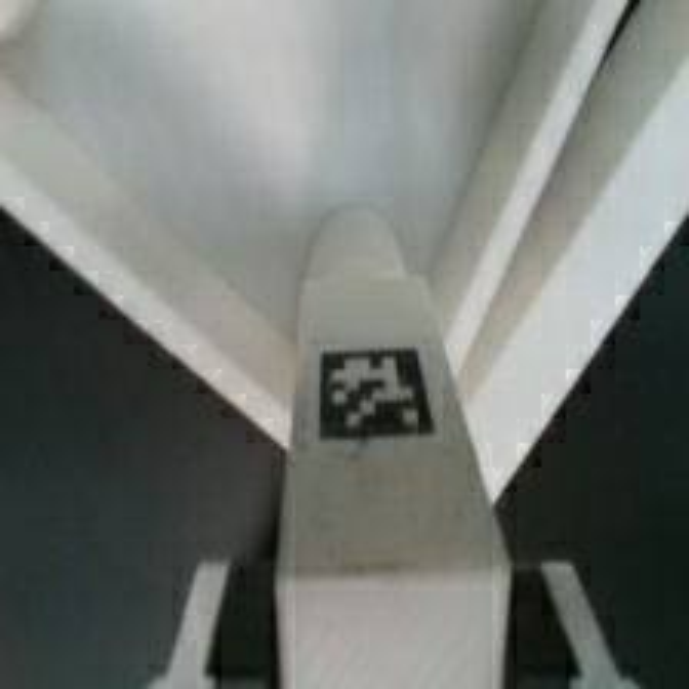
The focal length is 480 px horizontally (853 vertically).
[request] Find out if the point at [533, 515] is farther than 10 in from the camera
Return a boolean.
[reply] false
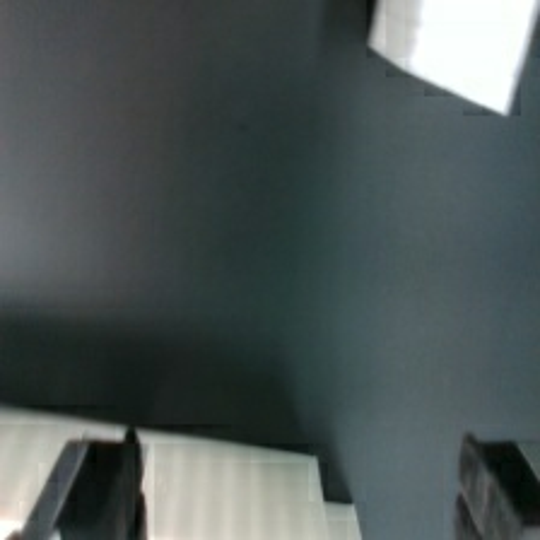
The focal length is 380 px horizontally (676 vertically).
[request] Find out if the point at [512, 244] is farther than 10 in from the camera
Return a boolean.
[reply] false
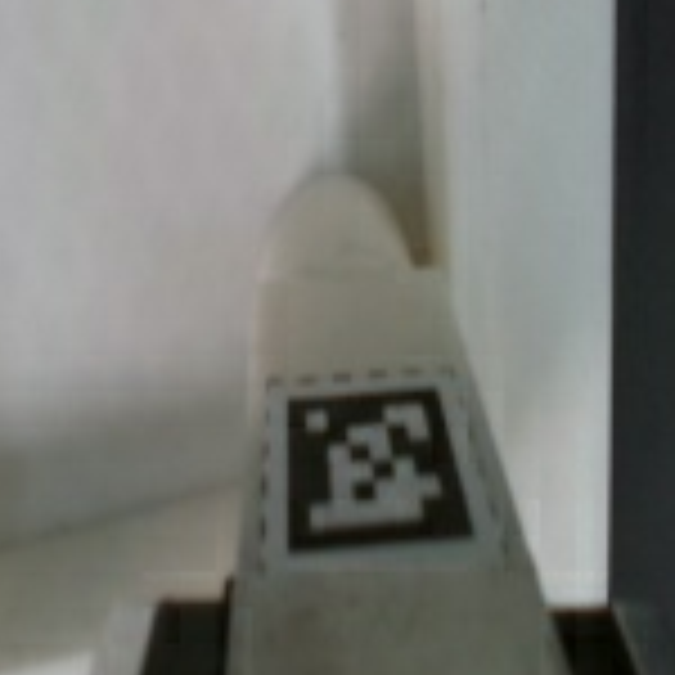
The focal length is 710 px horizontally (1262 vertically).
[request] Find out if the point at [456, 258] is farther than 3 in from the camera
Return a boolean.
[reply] true
